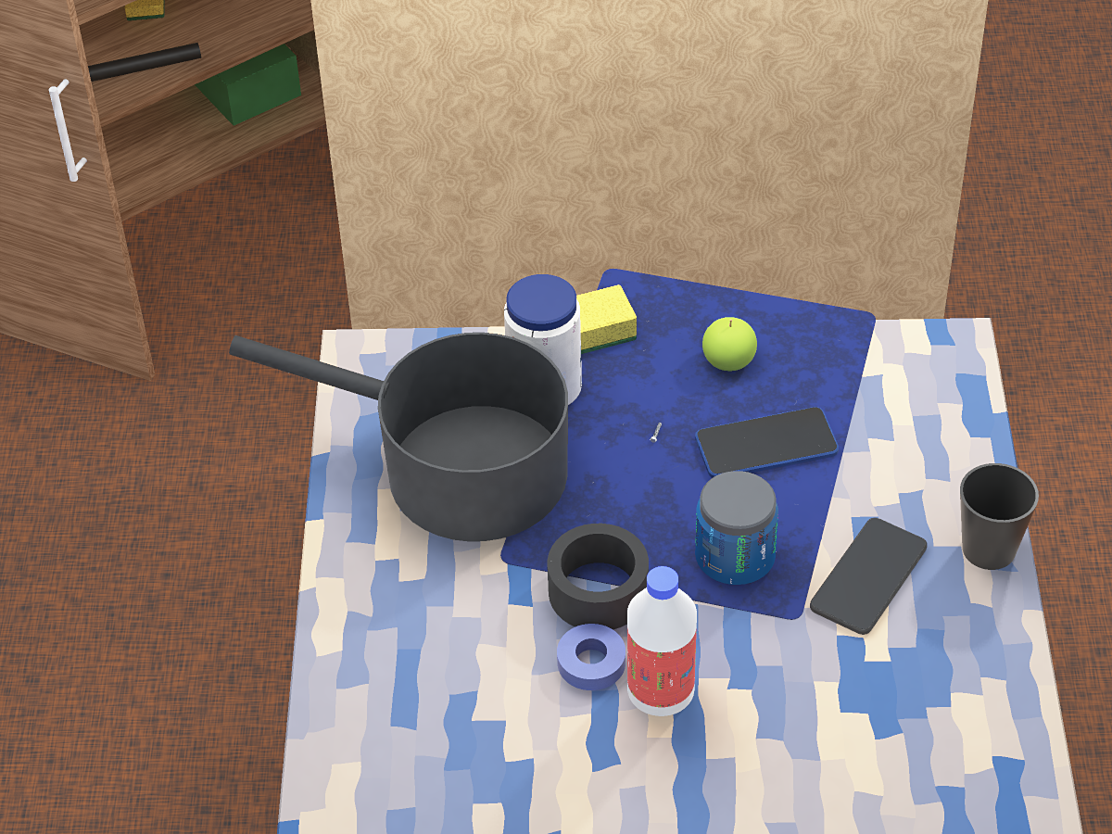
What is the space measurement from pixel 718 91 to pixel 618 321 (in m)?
0.363

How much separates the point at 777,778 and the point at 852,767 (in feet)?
0.244

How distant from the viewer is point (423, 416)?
2.583 m

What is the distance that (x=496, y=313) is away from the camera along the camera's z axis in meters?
3.108

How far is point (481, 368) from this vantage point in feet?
8.402

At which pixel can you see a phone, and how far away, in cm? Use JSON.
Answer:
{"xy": [868, 575], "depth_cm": 242.6}

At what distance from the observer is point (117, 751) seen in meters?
3.061

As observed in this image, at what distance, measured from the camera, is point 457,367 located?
2.557 meters

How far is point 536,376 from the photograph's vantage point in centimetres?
253.5

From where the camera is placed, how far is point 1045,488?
3.325 meters

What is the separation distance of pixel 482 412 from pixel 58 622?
900mm

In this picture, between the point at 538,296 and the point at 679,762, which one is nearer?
the point at 679,762

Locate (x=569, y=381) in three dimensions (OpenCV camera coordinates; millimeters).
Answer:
(15, -39, 2573)

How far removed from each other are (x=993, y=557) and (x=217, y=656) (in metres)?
1.186

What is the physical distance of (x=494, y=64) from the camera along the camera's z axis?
2.797 m

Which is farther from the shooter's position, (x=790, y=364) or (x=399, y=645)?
(x=790, y=364)

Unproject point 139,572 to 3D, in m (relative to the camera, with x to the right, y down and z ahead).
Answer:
(-0.579, 0.216, 3.262)

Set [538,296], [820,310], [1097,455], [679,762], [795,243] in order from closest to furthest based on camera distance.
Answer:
[679,762]
[538,296]
[820,310]
[795,243]
[1097,455]
